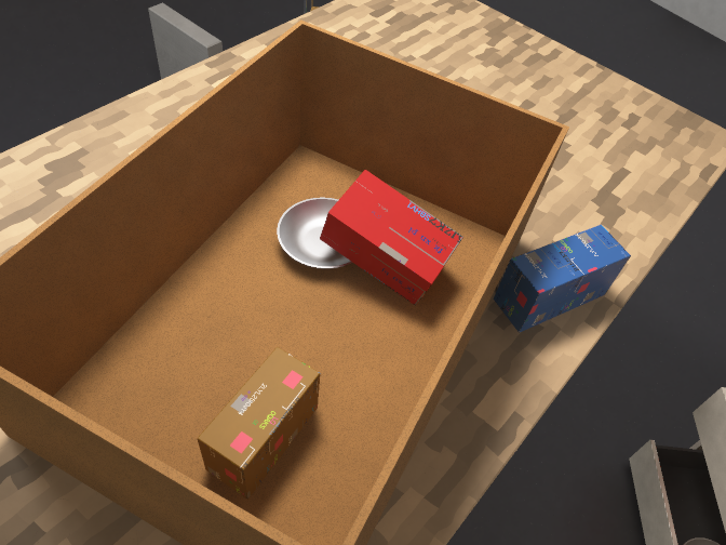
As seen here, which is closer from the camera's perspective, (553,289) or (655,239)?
(553,289)

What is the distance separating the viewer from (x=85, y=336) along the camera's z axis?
2.401ft

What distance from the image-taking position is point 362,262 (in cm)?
84.2

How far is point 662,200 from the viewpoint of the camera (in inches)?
41.09

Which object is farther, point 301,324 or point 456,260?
point 456,260

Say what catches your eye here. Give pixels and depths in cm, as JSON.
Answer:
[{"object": "box", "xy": [560, 277], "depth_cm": 79.3}]

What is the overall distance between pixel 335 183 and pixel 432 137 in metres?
0.182

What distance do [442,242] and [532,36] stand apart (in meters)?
0.751

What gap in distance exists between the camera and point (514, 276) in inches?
31.88

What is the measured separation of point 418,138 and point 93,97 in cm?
204.8

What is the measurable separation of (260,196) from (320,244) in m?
0.133

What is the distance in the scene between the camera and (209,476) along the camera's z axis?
68.4 cm

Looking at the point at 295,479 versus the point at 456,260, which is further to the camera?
the point at 456,260

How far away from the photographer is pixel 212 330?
0.799 metres

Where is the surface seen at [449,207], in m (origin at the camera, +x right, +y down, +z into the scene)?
(0.137, -0.103, 0.967)

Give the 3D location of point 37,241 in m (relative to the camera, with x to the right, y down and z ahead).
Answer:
(-0.307, -0.029, 0.597)

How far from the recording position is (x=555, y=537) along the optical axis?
160.3cm

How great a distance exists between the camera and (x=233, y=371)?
2.512 ft
